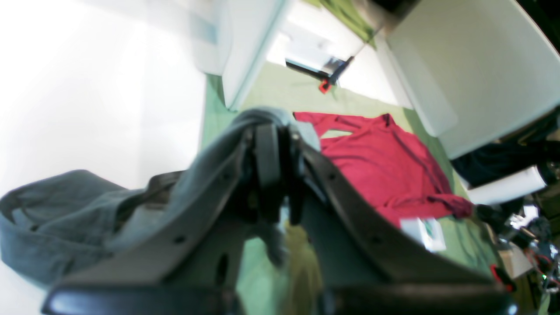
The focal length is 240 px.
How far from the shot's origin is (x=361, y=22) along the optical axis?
1163mm

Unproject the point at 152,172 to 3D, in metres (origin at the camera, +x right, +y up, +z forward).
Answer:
(-0.205, -0.024, 0.384)

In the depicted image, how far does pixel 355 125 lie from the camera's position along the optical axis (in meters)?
0.716

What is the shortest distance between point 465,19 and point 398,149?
0.612 metres

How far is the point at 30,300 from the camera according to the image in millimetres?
256

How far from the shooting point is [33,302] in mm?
257

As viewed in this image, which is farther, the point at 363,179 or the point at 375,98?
the point at 375,98

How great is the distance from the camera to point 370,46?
109.7cm

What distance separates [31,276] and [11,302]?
2.9 cm

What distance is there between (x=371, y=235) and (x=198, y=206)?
48mm

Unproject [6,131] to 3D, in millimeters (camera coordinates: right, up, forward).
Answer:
(-371, 35, 317)

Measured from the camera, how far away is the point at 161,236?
0.059 m

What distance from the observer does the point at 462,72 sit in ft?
2.962

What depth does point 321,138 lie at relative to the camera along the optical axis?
24.09 inches

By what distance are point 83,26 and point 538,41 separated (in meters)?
1.207

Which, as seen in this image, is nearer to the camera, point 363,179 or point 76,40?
point 76,40

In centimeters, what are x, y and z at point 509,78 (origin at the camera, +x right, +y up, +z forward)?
(75.5, 26.1, 78.2)

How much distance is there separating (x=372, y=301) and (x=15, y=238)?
15.12 inches

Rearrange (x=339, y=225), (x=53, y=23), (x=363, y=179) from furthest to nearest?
1. (x=363, y=179)
2. (x=53, y=23)
3. (x=339, y=225)

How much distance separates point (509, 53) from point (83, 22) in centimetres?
119.0

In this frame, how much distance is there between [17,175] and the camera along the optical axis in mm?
302

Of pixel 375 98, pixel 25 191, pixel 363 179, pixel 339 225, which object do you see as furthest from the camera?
pixel 375 98

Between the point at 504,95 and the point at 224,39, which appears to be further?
the point at 504,95
